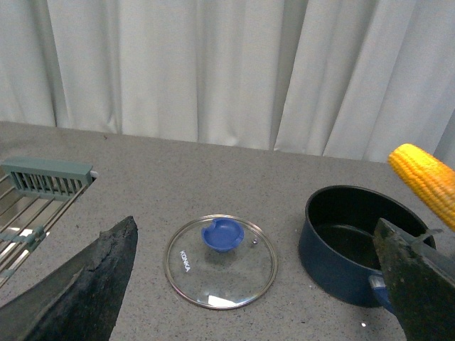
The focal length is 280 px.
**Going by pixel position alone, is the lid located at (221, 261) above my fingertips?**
No.

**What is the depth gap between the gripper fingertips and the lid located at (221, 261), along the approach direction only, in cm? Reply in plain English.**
The forward distance from the fingertips along the gripper's pointing direction to the lid located at (221, 261) is 22.5 cm.

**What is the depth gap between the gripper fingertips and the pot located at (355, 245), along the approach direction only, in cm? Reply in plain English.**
The forward distance from the fingertips along the gripper's pointing direction to the pot located at (355, 245) is 26.3 cm.

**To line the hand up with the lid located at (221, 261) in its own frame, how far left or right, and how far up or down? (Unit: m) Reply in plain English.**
To line the gripper up with the lid located at (221, 261) in its own frame, it should move 0.018 m left and 0.258 m down.

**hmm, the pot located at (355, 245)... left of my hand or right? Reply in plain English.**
For alignment with the pot located at (355, 245), the direction of travel is right.

